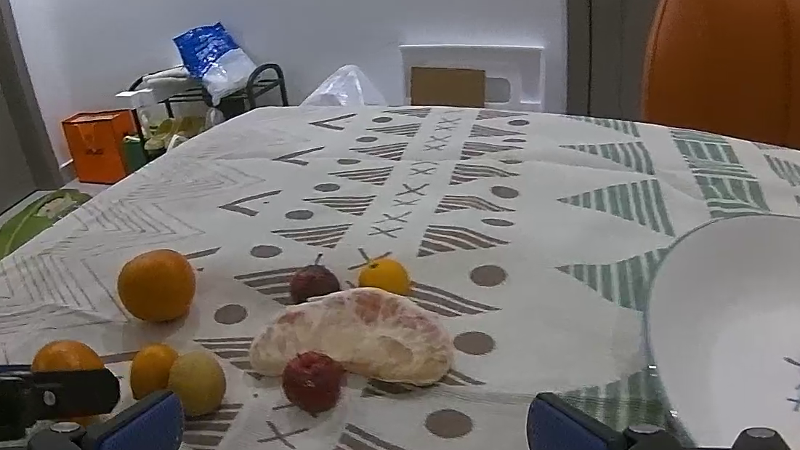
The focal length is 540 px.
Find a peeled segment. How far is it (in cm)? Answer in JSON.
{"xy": [379, 334], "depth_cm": 23.6}
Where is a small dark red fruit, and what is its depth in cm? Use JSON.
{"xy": [310, 380], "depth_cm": 21.7}
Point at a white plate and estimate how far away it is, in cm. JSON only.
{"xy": [746, 298], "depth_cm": 21.4}
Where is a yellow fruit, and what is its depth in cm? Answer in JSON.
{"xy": [198, 376], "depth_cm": 21.9}
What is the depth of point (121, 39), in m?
2.158
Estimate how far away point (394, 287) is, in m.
0.266
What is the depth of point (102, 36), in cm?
218.7
